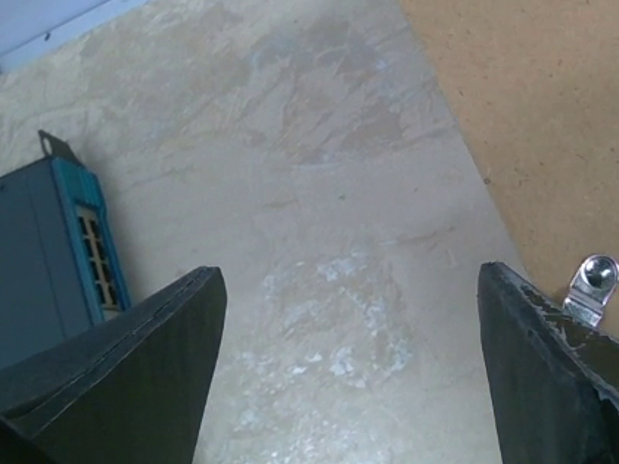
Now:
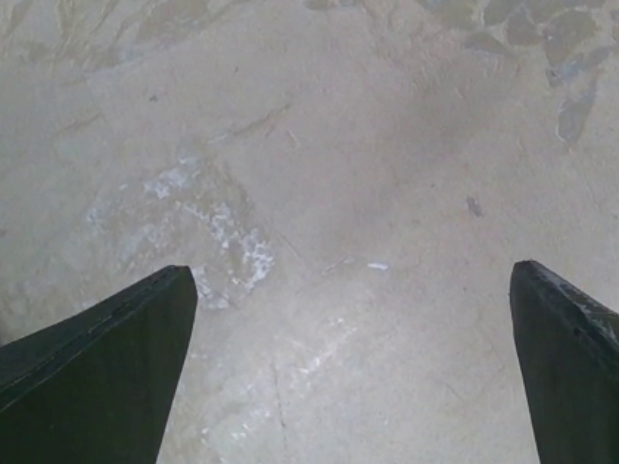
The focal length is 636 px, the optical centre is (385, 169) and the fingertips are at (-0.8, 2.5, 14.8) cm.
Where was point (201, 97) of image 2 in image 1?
[381, 205]
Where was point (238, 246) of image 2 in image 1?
[384, 337]
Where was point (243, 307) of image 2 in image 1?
[377, 391]
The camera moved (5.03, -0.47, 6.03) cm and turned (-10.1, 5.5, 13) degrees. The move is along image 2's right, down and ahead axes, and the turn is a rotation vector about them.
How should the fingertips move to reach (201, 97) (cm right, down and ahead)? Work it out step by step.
Match in image 1: (381, 205)
Lens distortion: small
Without the rotation = (381, 205) rotated by (10.1, -5.5, -13) degrees = (315, 100)
Disparity in x = 315 - 201 = 114 px
Pixels from centre = 315 - 385 = -70 px
Depth = (focal length · move right - pixels from centre · move ahead) / disparity = (636 · 5.03 - (-70) · 6.03) / 114 = (3199.08 - (-422.1)) / 114 = 3621.18 / 114 = 31.8 cm
Right of the camera = (x - centre x) · depth / focal length = (201 - 385) · 31.8 / 636 = -9.2 cm
Down from the camera = (y - centre y) · depth / focal length = (97 - 169) · 31.8 / 636 = -3.6 cm
From the fingertips = (right, down, depth) - fingertips = (-9.2, -3.6, 31.8) - (-0.8, 2.5, 14.8) = (-8.4, -6.1, 17.0) cm
If I closed now, would that point be between the fingertips? no
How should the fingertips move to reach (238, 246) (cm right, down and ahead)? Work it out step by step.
Match in image 1: (384, 337)
Lens distortion: small
Without the rotation = (384, 337) rotated by (10.1, -5.5, -13) degrees = (348, 225)
Disparity in x = 348 - 238 = 110 px
Pixels from centre = 348 - 385 = -37 px
Depth = (focal length · move right - pixels from centre · move ahead) / disparity = (636 · 5.03 - (-37) · 6.03) / 110 = (3199.08 - (-223.11)) / 110 = 3422.19 / 110 = 31.1 cm
Right of the camera = (x - centre x) · depth / focal length = (238 - 385) · 31.1 / 636 = -7.2 cm
Down from the camera = (y - centre y) · depth / focal length = (246 - 169) · 31.1 / 636 = 3.8 cm
From the fingertips = (right, down, depth) - fingertips = (-7.2, 3.8, 31.1) - (-0.8, 2.5, 14.8) = (-6.4, 1.3, 16.3) cm
If I closed now, would that point be between the fingertips? no
